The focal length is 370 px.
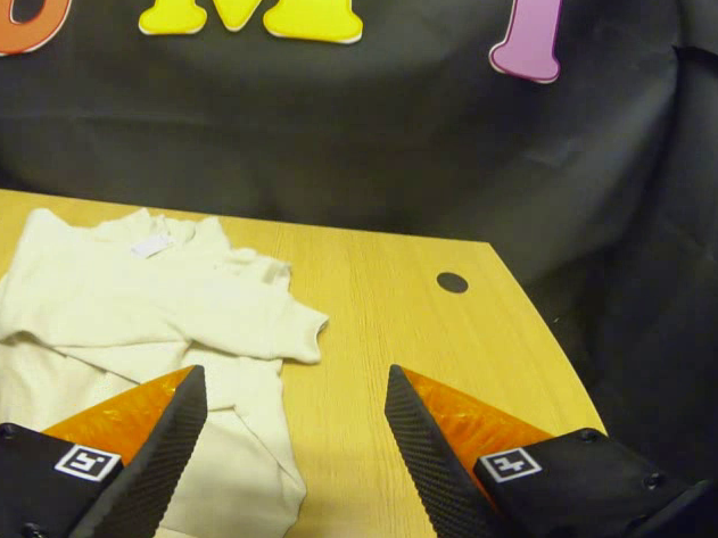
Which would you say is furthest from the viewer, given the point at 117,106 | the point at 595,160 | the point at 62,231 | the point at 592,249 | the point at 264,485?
the point at 592,249

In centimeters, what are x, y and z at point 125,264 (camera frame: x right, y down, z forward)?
(-31.3, 0.1, 42.9)

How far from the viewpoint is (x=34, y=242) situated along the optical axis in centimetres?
35.1

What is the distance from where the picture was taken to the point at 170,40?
43.3cm

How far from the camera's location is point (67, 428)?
79 millimetres

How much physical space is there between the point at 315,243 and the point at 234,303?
0.851 feet

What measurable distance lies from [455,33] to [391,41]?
121mm

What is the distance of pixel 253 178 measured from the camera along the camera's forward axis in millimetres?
624

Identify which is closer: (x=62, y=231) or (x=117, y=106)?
(x=62, y=231)

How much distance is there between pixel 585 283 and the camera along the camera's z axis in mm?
861

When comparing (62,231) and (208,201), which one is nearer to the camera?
(62,231)

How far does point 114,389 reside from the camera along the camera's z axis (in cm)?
28.6

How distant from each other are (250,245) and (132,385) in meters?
0.342

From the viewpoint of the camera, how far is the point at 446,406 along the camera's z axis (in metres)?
0.124

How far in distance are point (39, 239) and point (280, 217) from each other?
437 millimetres

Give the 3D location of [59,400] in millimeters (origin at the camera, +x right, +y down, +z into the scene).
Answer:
(-279, 164, 251)

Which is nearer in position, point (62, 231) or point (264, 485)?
point (264, 485)

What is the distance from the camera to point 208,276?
44.8 cm

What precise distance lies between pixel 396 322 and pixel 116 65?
661mm

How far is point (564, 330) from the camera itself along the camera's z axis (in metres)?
0.909

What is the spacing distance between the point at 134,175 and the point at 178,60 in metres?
0.259

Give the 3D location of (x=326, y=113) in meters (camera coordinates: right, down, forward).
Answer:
(-0.049, -0.297, 0.570)

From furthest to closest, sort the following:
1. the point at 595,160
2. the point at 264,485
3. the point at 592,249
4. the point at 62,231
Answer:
the point at 592,249 → the point at 595,160 → the point at 62,231 → the point at 264,485
